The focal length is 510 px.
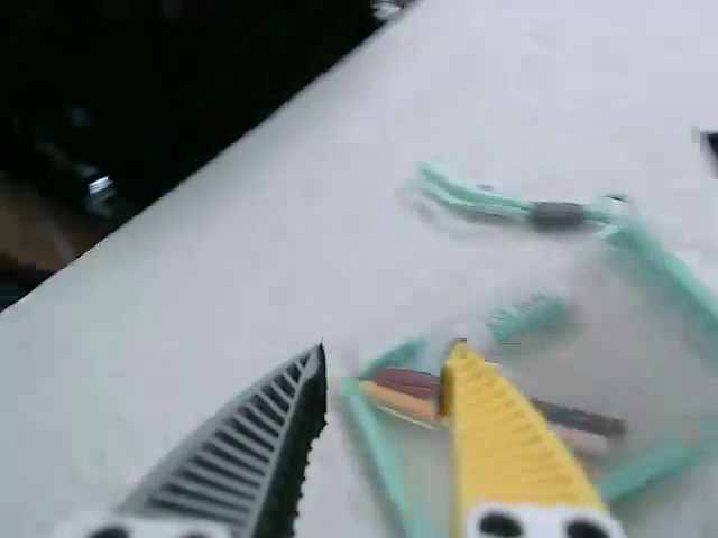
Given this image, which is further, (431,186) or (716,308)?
(431,186)

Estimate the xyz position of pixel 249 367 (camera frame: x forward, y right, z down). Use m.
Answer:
(0.367, -0.079, 0.072)

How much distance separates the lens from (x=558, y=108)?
397 millimetres

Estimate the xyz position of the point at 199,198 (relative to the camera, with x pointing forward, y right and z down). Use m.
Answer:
(0.467, -0.146, -0.064)

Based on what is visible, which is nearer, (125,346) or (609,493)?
(609,493)

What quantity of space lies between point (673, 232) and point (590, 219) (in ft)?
0.162

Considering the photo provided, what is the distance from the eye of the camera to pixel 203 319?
39.9 centimetres

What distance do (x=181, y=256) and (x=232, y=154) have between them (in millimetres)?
113

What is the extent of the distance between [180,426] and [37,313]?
0.201 metres

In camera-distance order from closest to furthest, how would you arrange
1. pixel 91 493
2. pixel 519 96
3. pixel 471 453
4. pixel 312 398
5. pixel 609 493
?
pixel 471 453, pixel 312 398, pixel 609 493, pixel 91 493, pixel 519 96

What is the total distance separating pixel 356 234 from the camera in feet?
1.299

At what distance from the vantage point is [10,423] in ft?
1.330

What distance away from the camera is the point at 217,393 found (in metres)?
0.364

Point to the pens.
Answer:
(408, 395)

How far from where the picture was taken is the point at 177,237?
1.481ft

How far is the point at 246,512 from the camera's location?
0.084 m

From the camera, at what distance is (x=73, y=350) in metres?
0.423

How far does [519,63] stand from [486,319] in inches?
9.27
